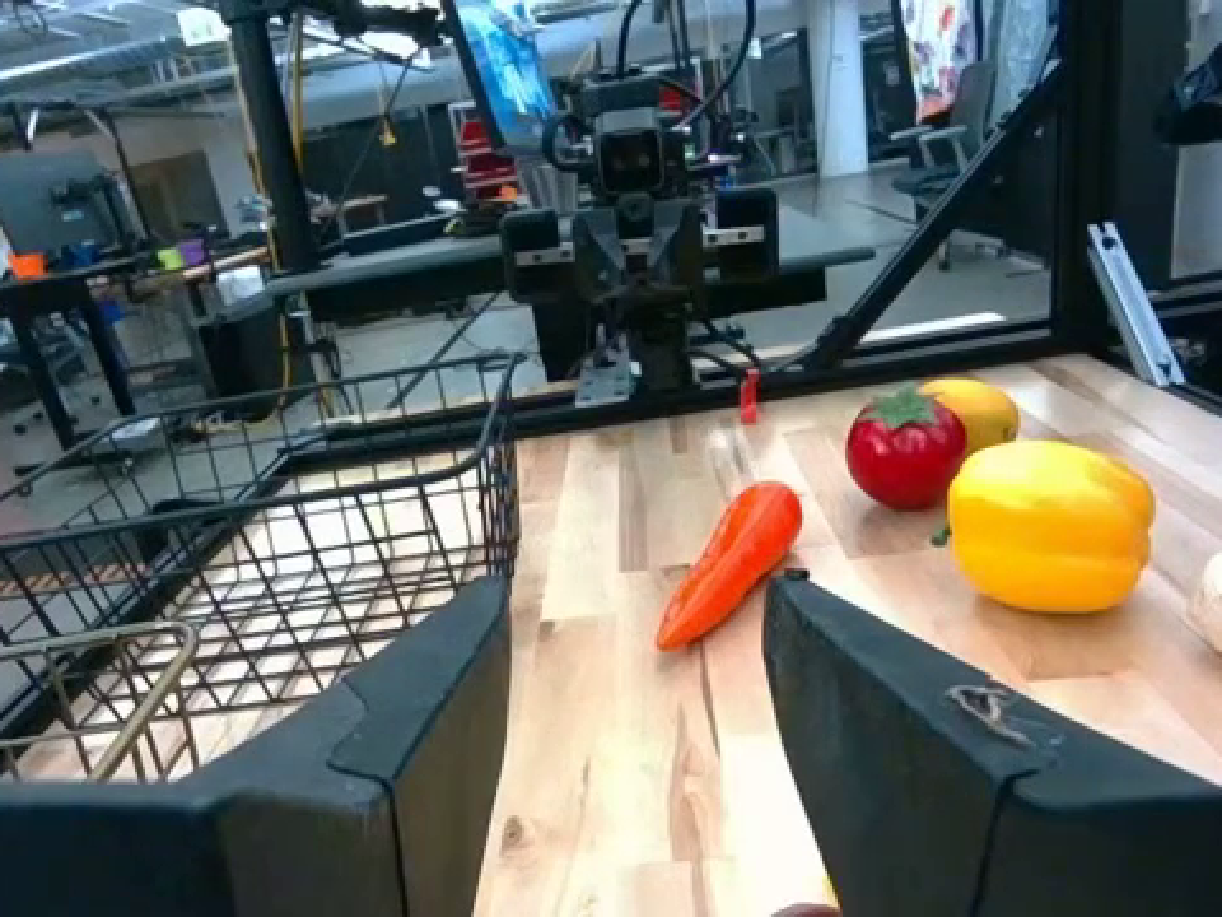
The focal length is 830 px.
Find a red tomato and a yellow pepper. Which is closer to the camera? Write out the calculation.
Red tomato: at (905, 444), depth ≈ 48.2 cm
Yellow pepper: at (1052, 508), depth ≈ 35.9 cm
Compare the depths: 35.9 < 48.2
Closer to the camera: yellow pepper
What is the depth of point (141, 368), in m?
4.178
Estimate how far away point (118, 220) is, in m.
3.726
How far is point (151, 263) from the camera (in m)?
3.791
